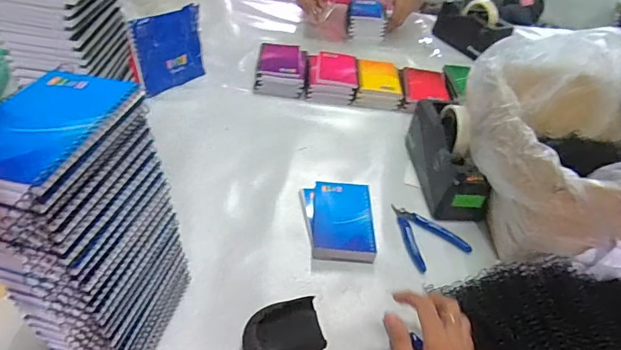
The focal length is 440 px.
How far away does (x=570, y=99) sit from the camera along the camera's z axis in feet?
2.127

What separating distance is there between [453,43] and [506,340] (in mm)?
808

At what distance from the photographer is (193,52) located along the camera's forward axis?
0.819 meters

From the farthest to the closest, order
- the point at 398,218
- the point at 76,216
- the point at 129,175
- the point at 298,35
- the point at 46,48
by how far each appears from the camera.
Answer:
the point at 298,35, the point at 398,218, the point at 46,48, the point at 129,175, the point at 76,216

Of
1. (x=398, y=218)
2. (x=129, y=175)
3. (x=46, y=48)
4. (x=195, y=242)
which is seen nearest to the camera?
(x=129, y=175)

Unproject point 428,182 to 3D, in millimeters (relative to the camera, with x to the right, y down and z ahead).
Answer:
(180, 11, 669)

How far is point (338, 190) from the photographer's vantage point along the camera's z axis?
2.081 feet

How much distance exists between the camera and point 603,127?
26.56 inches

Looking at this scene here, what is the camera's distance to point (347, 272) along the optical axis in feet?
1.820

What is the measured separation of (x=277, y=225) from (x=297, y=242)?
0.042m

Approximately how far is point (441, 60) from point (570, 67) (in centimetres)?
42.2

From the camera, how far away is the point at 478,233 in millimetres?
626

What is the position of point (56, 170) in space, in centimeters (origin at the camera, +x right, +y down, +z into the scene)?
(-15.7, -0.3, 27.1)

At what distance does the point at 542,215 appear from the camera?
0.513m

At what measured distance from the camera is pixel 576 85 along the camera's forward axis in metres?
0.638

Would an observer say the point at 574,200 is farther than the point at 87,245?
Yes

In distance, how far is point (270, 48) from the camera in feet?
2.795

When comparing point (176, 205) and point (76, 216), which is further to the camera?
point (176, 205)

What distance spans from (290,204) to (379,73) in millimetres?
360

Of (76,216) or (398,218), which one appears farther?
(398,218)

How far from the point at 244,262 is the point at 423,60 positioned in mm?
673

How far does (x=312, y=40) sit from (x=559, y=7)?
1423 mm

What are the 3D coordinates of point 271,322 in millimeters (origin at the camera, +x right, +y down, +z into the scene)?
(-42, 158, 468)
